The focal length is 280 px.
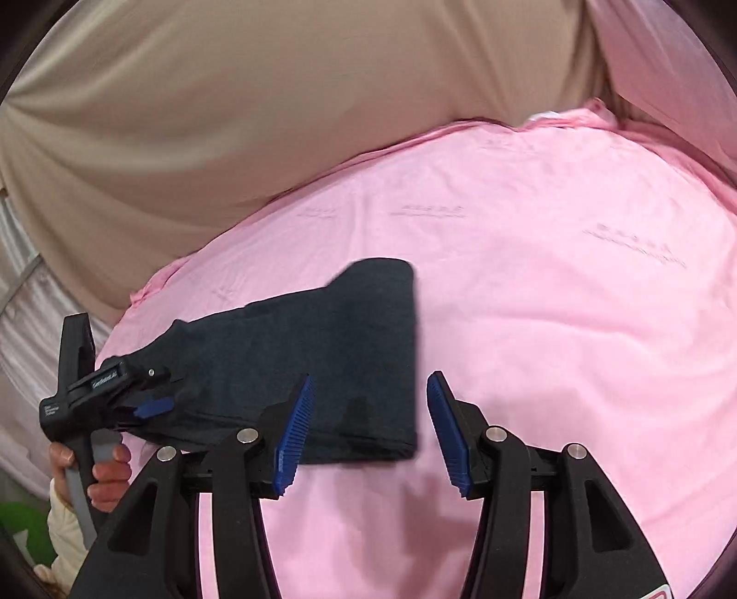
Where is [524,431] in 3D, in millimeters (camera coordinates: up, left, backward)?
(-65, -82, -128)

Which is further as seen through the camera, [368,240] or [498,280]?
[368,240]

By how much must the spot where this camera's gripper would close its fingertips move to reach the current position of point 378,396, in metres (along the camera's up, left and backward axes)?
(-0.020, -0.004, -0.052)

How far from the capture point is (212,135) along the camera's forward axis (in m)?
0.366

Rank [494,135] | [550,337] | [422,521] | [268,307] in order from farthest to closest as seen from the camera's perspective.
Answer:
[494,135] → [268,307] → [550,337] → [422,521]

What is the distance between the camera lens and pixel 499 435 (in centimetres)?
7.4

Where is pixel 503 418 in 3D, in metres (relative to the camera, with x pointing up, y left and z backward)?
(-0.060, -0.073, -0.139)

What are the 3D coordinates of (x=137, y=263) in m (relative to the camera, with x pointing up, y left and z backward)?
(0.140, 0.698, -0.641)

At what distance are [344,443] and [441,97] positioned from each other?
20.58 inches

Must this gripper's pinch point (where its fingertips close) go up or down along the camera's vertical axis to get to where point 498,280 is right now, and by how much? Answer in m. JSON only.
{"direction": "up", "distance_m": 0.060}

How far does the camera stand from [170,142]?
356 mm

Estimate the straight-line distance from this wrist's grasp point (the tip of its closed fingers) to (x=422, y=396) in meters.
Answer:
0.055

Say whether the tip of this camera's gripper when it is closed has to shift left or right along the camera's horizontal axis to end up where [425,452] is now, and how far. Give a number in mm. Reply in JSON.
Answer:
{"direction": "right", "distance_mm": 29}

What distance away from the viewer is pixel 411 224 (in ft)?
1.036

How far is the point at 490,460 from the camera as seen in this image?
6.9cm

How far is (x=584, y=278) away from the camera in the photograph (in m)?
0.169

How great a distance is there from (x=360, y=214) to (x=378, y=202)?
3.2 centimetres

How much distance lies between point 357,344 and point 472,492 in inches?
6.41

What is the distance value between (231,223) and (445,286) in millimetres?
545

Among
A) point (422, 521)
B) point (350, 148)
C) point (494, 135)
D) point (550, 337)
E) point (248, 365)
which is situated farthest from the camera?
point (350, 148)

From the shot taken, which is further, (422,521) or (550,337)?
(550,337)

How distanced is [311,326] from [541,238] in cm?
22.4

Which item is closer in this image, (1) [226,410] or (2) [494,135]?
(1) [226,410]

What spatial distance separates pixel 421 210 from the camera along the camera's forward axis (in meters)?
0.328

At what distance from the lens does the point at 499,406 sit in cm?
14.4

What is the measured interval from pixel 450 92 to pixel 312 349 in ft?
1.542

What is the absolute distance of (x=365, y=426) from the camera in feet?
0.551
